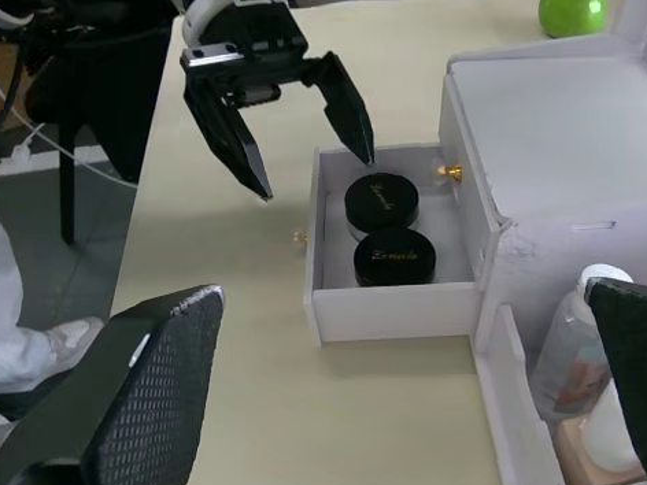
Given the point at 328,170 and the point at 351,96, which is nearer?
the point at 351,96

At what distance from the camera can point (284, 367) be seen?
328 millimetres

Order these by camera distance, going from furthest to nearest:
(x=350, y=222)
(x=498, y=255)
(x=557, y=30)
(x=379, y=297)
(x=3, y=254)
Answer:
(x=3, y=254), (x=557, y=30), (x=350, y=222), (x=379, y=297), (x=498, y=255)

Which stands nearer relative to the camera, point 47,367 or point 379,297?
point 379,297

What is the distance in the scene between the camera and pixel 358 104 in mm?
328

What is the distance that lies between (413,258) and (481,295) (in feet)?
0.172

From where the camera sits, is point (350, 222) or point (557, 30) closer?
point (350, 222)

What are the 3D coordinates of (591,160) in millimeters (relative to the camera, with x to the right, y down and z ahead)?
(135, -41, 263)

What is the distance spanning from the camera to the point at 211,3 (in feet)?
0.968

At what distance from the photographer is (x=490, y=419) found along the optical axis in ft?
0.935

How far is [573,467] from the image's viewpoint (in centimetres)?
21.9

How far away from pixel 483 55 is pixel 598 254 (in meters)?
0.158

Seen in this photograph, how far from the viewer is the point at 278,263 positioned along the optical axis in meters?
0.389

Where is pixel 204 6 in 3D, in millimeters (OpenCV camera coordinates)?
(-64, -128, 299)

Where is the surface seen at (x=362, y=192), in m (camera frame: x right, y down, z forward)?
(0.027, -0.033, 0.358)

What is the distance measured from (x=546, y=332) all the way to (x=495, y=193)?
0.302 ft

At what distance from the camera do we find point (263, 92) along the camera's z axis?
332 millimetres

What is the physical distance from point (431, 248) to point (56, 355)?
1.096 meters

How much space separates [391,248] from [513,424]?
4.77 inches

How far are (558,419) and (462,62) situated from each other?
0.220 metres

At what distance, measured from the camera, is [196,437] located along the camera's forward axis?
3.37 inches

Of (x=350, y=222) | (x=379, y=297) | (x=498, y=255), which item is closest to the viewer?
(x=498, y=255)

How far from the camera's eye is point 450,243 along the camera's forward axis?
0.352 m
